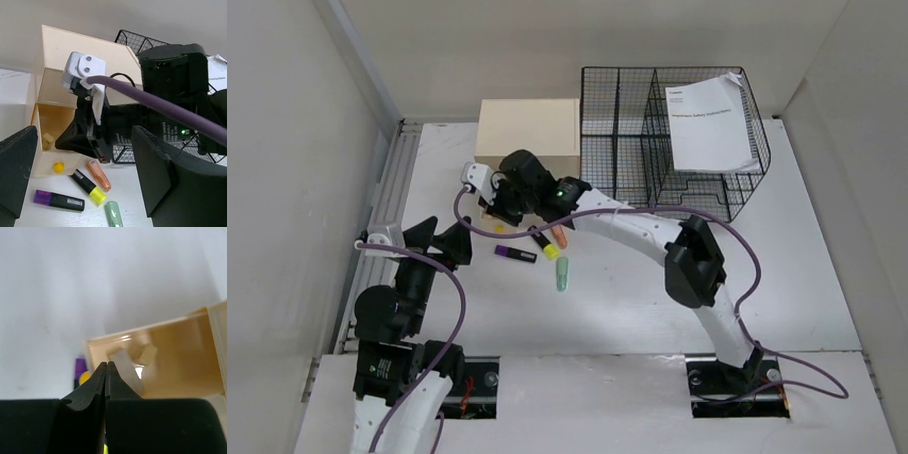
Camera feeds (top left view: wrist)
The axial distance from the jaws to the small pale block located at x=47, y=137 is 0.119m.
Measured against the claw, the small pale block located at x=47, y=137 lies left.
